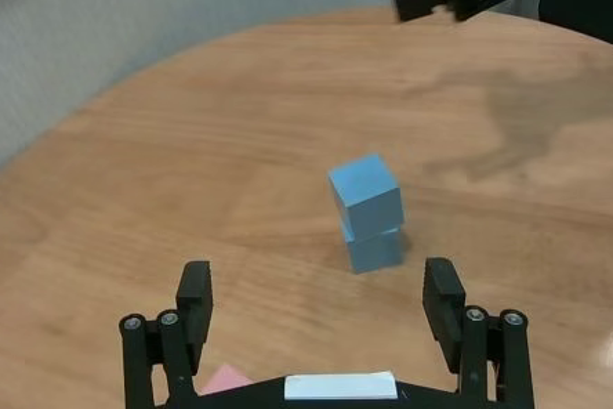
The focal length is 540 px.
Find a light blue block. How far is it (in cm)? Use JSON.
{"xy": [365, 184], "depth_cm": 28.8}
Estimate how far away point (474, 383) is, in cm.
12.3
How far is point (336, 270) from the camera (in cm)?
32.2
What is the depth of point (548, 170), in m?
0.340
